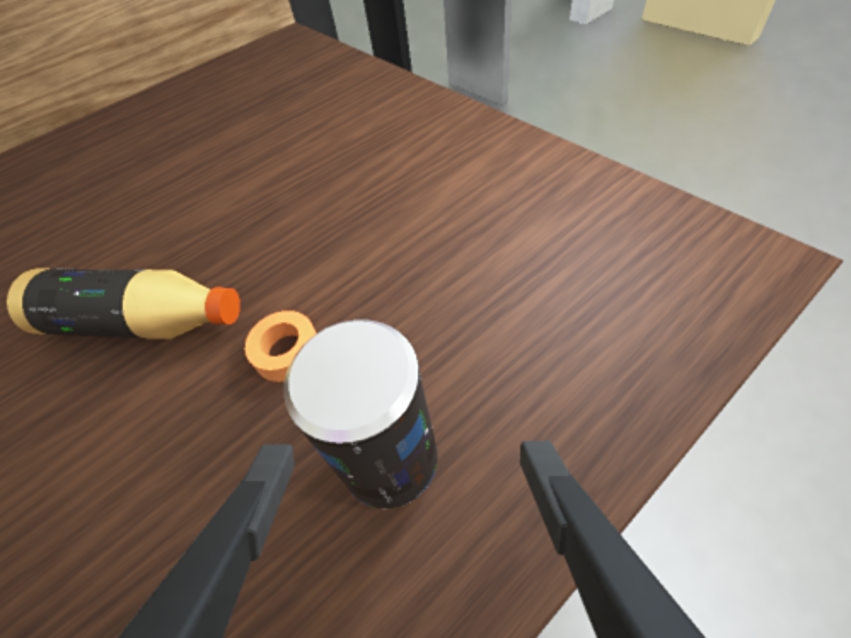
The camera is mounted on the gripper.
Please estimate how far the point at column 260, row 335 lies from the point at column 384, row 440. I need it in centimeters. approximately 19.7 cm
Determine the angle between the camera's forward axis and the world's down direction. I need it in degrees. approximately 36 degrees
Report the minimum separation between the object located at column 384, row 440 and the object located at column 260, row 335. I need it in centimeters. approximately 6.7 cm
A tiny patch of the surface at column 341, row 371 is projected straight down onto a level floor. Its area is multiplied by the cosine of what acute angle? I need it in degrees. approximately 0 degrees
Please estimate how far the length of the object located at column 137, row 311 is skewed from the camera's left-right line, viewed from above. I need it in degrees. approximately 6 degrees
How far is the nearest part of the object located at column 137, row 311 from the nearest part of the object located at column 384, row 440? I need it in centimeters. approximately 13.9 cm
